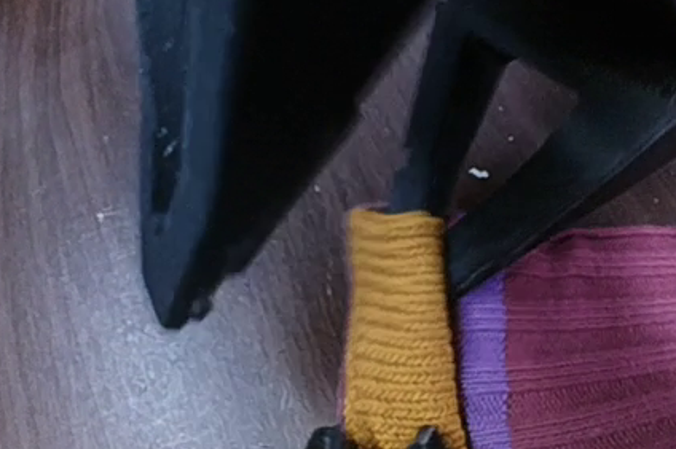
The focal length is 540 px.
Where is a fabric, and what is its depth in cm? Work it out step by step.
Position in the image: (399, 355)
Endpoints: (344, 380), (457, 367)
Span in the image = √((457 − 344)² + (380 − 367)²) = 114 px
Real span ≈ 2.2 cm
Distance from the camera = focal length × real span ÷ span in the image = 540 × 2.2 ÷ 114 = 10.4 cm
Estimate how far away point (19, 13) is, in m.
0.193
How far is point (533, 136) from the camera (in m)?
0.145
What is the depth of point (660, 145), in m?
0.081
